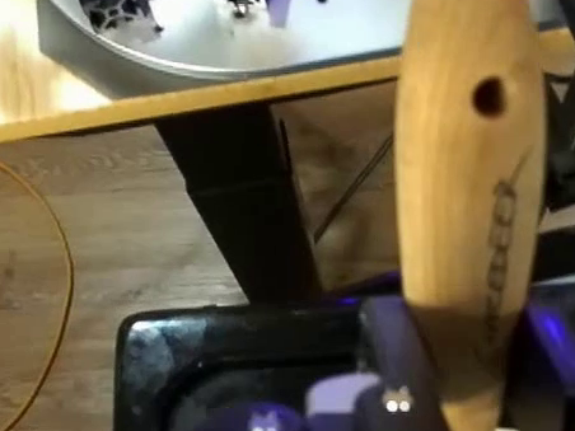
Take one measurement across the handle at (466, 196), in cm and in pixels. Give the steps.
Actual size ≈ 2.4 cm
Endpoints: (396, 195), (543, 199)
Size in pixels = sqrt((543 - 396)^2 + (199 - 195)^2) = 147 px
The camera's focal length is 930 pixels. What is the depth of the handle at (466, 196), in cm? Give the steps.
Depth = focal length * actual size / size in pixels = 930 * 2.4 / 147 = 15.2 cm
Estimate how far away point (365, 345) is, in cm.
16.4
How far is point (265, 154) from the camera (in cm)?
64.7
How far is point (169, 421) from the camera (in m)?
0.379
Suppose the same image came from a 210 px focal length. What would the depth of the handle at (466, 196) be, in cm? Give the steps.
Depth = focal length * actual size / size in pixels = 210 * 2.4 / 147 = 3.4 cm
